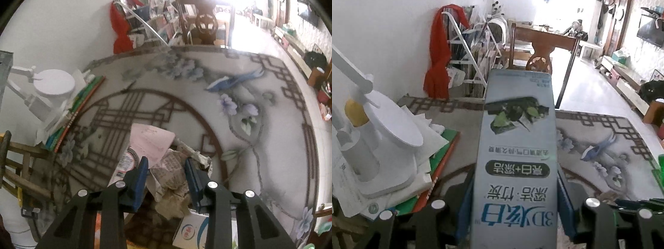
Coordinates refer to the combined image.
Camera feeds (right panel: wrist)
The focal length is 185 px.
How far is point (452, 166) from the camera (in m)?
0.386
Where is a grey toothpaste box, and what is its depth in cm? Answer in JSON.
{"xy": [517, 173], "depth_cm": 10.6}
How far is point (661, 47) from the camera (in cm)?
210.5
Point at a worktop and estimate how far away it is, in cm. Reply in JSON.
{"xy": [607, 138], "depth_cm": 54.3}
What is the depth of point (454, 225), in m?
0.068
